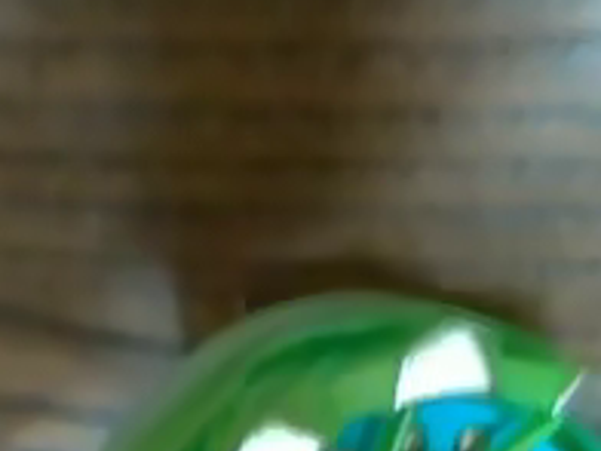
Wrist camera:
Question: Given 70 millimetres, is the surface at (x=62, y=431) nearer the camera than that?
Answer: No

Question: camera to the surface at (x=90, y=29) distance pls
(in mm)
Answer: About 95 millimetres from the camera.

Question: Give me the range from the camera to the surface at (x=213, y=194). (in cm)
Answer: That's 9.9 centimetres.

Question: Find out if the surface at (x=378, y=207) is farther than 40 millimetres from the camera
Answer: Yes

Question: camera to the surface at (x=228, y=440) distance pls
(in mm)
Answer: Close to 90 millimetres.

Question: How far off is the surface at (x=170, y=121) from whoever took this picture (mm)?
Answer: 97 millimetres, roughly.

